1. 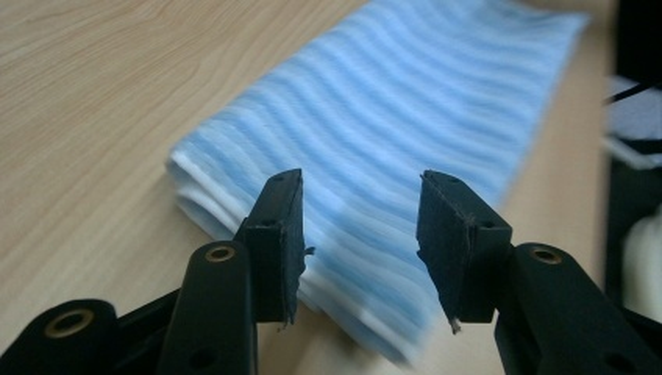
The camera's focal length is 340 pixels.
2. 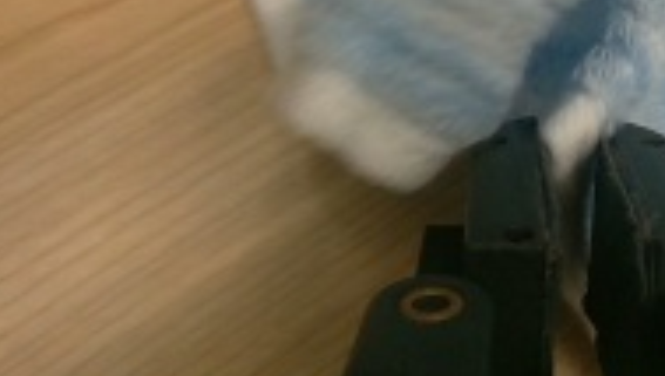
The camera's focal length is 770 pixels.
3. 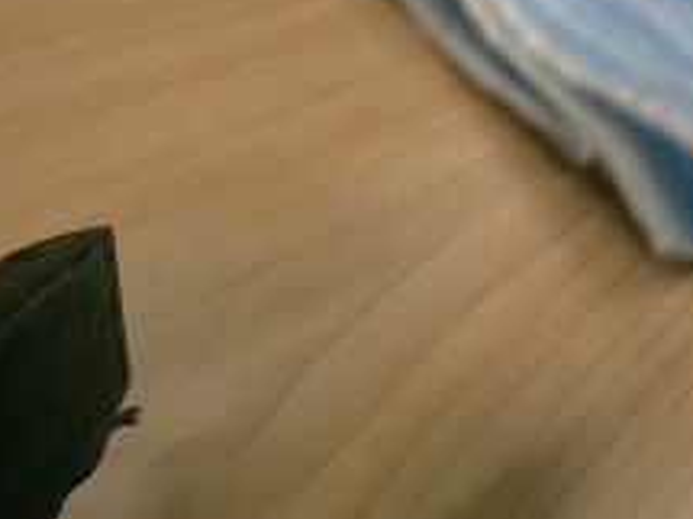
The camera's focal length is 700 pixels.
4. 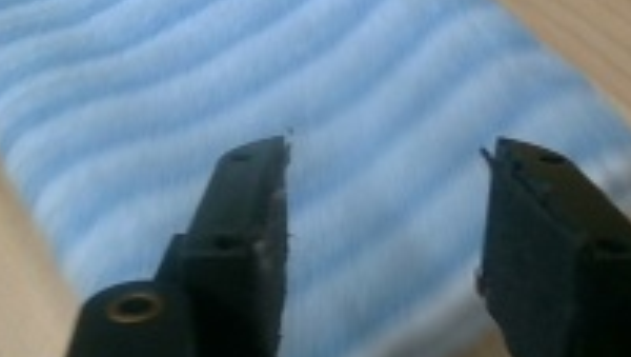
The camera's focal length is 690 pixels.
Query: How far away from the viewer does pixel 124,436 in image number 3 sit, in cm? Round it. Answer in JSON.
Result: {"answer_cm": 12}
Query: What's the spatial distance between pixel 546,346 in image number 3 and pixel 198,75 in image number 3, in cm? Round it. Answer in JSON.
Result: {"answer_cm": 10}
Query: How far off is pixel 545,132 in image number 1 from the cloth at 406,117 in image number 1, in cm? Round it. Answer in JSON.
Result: {"answer_cm": 11}
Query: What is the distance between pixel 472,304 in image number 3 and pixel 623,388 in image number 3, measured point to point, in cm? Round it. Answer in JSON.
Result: {"answer_cm": 3}
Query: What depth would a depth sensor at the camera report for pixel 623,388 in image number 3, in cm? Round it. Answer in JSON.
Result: {"answer_cm": 13}
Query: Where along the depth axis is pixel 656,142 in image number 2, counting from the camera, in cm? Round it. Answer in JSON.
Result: {"answer_cm": 9}
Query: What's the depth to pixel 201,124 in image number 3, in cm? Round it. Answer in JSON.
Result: {"answer_cm": 15}
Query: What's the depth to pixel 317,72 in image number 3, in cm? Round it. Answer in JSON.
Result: {"answer_cm": 16}
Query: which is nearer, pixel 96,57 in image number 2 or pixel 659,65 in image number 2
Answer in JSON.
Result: {"answer": "pixel 659,65 in image number 2"}
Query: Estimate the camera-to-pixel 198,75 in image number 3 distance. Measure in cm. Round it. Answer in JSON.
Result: {"answer_cm": 16}
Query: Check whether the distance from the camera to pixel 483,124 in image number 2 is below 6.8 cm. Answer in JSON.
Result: {"answer": false}
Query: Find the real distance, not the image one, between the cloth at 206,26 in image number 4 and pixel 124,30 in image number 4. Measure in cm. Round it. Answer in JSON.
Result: {"answer_cm": 3}
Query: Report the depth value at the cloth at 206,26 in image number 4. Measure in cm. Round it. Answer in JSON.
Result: {"answer_cm": 21}
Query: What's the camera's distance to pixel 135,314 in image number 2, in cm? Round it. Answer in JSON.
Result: {"answer_cm": 12}
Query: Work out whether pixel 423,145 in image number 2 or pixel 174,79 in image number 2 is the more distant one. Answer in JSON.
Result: {"answer": "pixel 174,79 in image number 2"}
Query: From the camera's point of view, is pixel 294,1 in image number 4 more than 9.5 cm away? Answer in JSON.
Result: {"answer": true}
